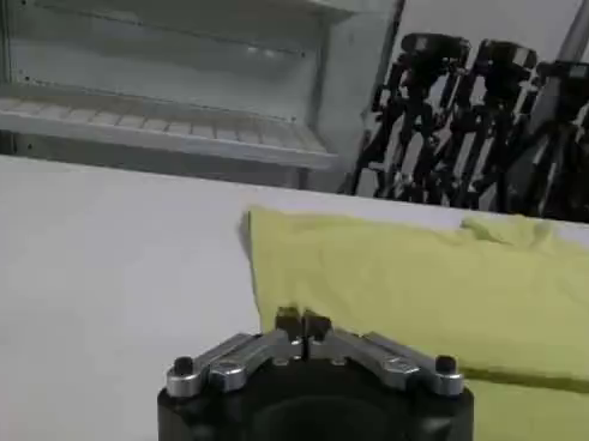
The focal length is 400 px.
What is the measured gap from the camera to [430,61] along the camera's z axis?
1062 mm

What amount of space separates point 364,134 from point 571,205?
2.689ft

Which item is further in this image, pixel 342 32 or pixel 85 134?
pixel 342 32

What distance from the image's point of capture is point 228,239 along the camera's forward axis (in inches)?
14.45

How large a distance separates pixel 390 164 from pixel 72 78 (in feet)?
3.123

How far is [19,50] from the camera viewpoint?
1.064 m

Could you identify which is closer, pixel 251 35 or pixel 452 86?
pixel 452 86

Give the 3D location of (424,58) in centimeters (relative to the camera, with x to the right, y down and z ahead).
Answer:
(34.6, -43.5, 107.7)

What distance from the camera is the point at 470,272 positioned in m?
0.395

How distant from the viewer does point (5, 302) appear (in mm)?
235

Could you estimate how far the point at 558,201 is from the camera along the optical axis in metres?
1.321

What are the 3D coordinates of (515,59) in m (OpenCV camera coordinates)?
(0.629, -0.460, 1.155)

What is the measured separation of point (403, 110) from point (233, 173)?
55.7 centimetres

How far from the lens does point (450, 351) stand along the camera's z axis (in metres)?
0.274

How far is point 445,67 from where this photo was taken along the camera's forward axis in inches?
40.24

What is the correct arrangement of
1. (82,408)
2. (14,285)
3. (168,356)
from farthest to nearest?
(14,285)
(168,356)
(82,408)

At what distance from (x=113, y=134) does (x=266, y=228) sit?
627 millimetres
